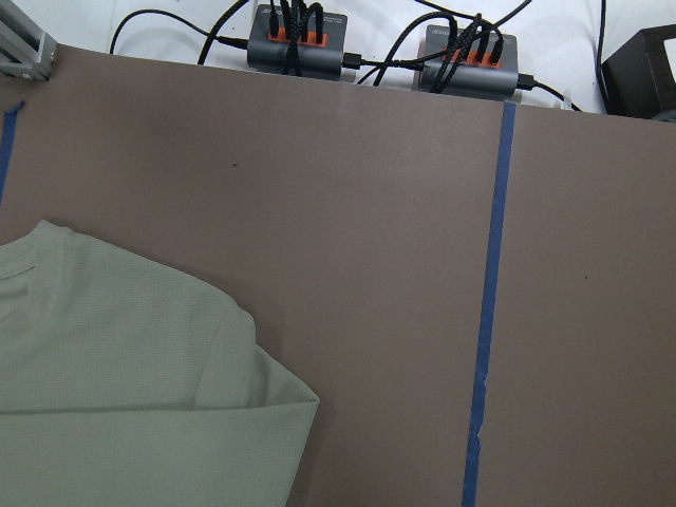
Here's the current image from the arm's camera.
the point at (592,421) vs the point at (477,27) closest: point at (592,421)
farther object (the point at (247,472) | the point at (446,77)): point at (446,77)
the point at (599,276) range from camera (millimeters): 389
the point at (211,400) depth (from camera) (millimeters): 377
the point at (270,406) to the point at (211,400) dist (millimeters): 46
the point at (270,406) camera depth (millimeters): 373
